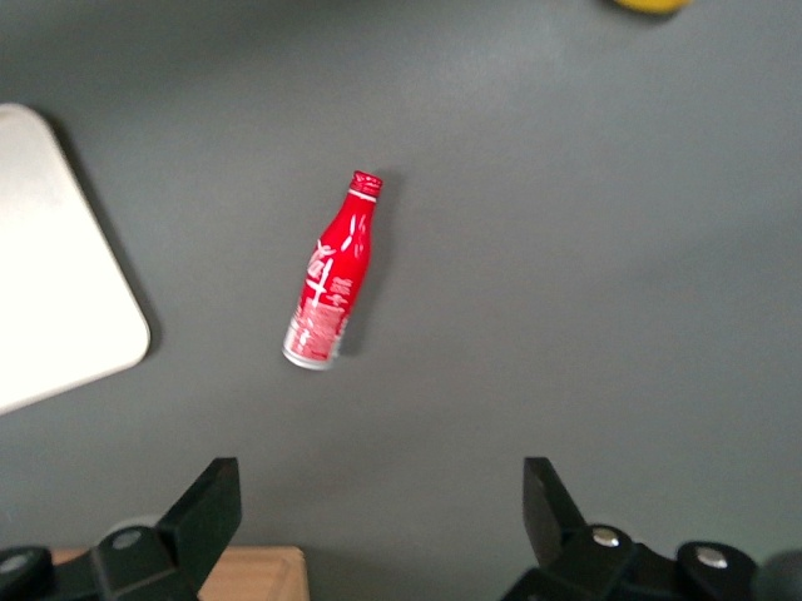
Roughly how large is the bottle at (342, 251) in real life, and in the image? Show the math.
Actual span: about 18.2 cm
Endpoints: (302, 365), (370, 174)
Span in pixels = sqrt((370 - 302)^2 + (365 - 174)^2) = 203 px
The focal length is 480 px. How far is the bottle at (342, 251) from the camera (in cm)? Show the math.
Depth = focal length * actual span / span in pixels = 480 * 18.2 / 203 = 43.0 cm
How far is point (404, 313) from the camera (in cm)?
48.6
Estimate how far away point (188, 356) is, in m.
0.496
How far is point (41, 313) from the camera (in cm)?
48.7
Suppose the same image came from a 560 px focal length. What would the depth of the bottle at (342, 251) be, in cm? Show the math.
Depth = focal length * actual span / span in pixels = 560 * 18.2 / 203 = 50.2 cm
